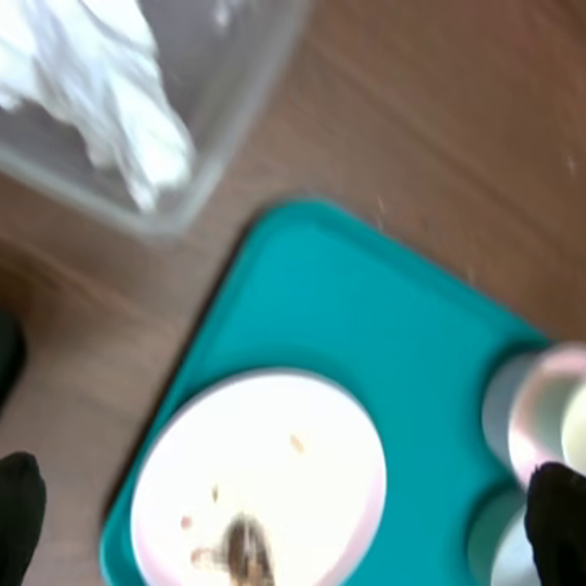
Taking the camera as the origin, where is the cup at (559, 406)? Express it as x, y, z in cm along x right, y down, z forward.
(19.2, 7.9, 37.3)
